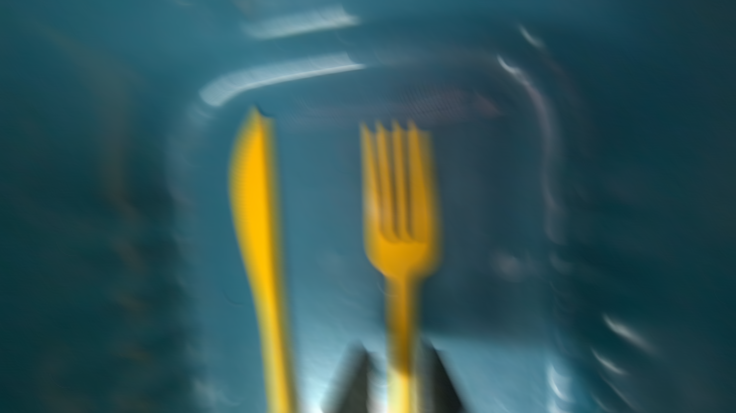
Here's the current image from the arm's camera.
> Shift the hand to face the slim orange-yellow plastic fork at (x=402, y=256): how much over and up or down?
0.3 centimeters to the right and 2.4 centimeters up.
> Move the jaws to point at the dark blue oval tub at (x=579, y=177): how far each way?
Translate 5.6 centimeters to the right and 5.3 centimeters up.
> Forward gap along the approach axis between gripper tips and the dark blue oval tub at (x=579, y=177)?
2.0 centimeters in the pointing direction.
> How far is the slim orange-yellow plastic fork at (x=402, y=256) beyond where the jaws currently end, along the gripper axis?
2.4 centimeters forward.
